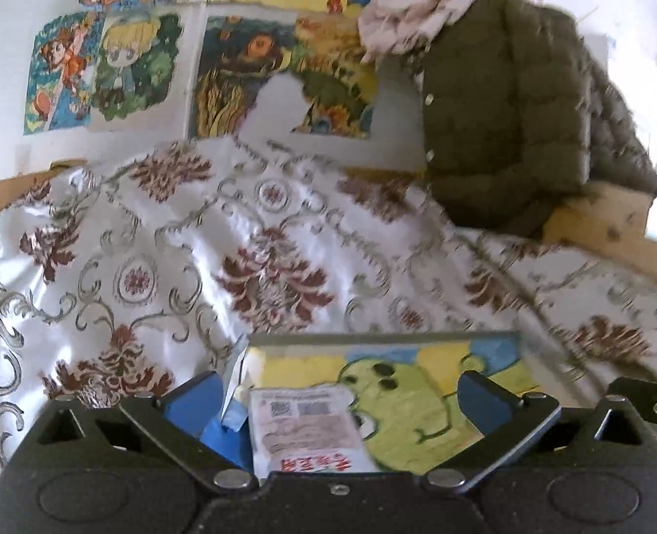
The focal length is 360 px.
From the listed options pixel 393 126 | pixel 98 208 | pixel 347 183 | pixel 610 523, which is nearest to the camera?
pixel 610 523

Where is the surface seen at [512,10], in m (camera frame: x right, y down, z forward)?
(0.413, -0.600, 0.606)

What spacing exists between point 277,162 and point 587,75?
0.699 metres

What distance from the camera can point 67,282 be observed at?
414mm

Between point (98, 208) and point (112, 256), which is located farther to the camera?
point (98, 208)

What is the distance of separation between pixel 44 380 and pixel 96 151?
33.10 inches

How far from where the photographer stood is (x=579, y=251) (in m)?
0.523

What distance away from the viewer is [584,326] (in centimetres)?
42.5

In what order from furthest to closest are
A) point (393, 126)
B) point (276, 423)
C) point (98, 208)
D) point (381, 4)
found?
point (393, 126)
point (381, 4)
point (98, 208)
point (276, 423)

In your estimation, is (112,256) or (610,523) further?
(112,256)

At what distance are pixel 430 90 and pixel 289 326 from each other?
0.671 meters

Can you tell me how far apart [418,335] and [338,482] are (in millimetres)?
395

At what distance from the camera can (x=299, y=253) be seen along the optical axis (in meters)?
0.549

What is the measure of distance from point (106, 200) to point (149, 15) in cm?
68.6

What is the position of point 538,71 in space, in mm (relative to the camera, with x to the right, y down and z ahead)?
(428, -412, 583)

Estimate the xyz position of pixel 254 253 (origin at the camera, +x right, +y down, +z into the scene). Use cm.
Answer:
(-10.6, -2.1, 52.1)

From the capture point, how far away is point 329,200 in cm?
64.4

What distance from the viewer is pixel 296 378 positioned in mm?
379

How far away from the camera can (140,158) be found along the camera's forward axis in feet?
2.214

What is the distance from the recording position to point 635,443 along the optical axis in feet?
0.185

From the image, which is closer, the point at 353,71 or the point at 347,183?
the point at 347,183

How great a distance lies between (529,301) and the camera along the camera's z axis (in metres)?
0.509

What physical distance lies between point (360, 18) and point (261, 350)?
39.69 inches
